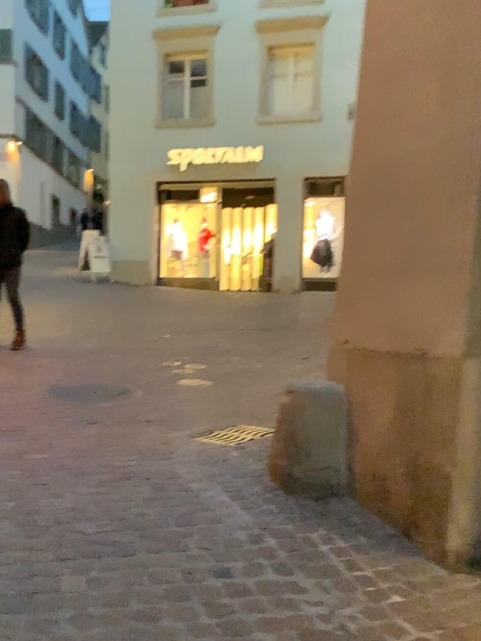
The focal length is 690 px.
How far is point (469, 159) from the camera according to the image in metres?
2.74

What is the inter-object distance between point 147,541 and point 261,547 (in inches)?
17.5

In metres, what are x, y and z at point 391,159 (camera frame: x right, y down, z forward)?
(0.68, -0.72, 3.15)

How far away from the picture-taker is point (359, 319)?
10.7ft

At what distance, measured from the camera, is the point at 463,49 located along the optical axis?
2.81 meters

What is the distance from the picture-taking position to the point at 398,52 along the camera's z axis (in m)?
3.17

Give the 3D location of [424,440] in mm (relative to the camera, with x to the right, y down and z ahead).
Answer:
(753, 491, 2854)

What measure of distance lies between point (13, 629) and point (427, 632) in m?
1.28

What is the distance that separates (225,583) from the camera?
2387mm

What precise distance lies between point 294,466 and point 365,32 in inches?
82.7

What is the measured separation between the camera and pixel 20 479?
319cm

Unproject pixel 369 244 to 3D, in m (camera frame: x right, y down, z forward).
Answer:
(0.60, -0.35, 3.25)

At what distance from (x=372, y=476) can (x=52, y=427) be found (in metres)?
2.00

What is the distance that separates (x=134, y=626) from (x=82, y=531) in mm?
684

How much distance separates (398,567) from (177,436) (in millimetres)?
1756

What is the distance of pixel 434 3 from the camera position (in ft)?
9.78

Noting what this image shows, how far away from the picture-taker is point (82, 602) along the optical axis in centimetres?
217

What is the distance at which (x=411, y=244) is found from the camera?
3.00m
